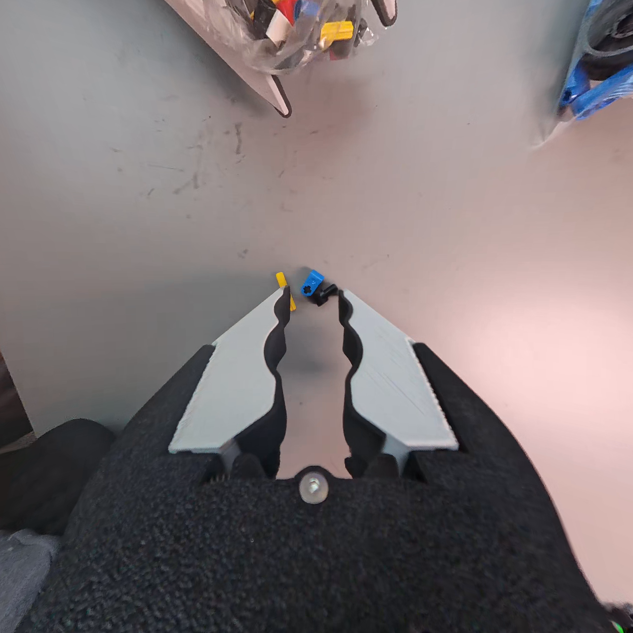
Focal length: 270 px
Estimate, in the real 3D scene, the distance from the grey table located at (445, 205) to point (434, 208). (in cm) Reply in plain English.
They're about 0.6cm apart.

Estimate, in the real 3D scene, the distance from point (174, 206) to point (295, 420). (in cm) Reply in plain English.
They're about 15.1cm apart.

Estimate, in the real 3D scene, the distance from point (195, 523) to point (148, 199). (in cm) Reply in plain English.
They're about 17.1cm apart.

Estimate, in the real 3D scene, the distance from point (447, 170) to point (410, 236). (in cm) Reply in plain English.
They're about 3.9cm apart.

How far is the grey table located at (445, 205) from me, looking through this camera? (in cm) Reply in plain English.
14.7cm from the camera.

What depth does the camera see point (295, 420) at? (in cm) Reply in plain English.
Maybe 17.3cm.

